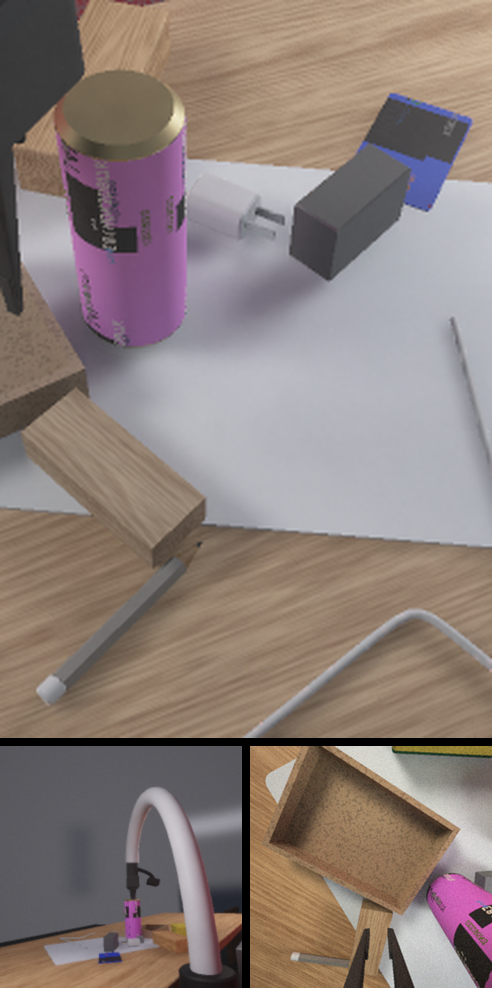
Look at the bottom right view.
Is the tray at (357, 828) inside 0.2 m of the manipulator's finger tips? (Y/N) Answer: Y
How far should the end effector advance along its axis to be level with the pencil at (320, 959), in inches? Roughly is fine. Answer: approximately 3 in
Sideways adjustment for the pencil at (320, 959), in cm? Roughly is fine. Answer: left: 7 cm
